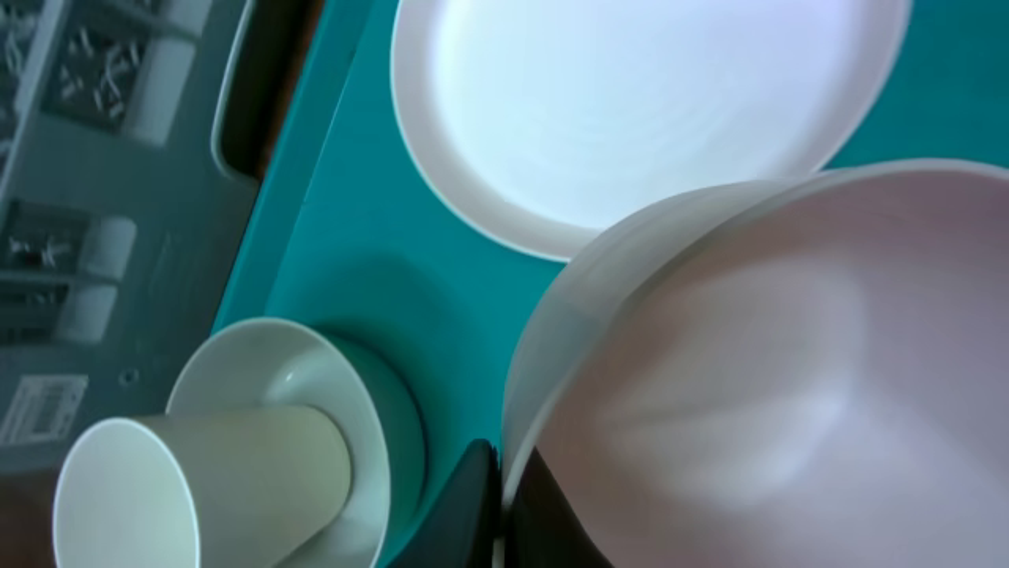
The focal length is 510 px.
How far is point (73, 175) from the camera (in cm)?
20.6
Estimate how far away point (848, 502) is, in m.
0.127
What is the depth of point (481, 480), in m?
0.076
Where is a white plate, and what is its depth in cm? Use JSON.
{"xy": [587, 108], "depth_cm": 20.8}
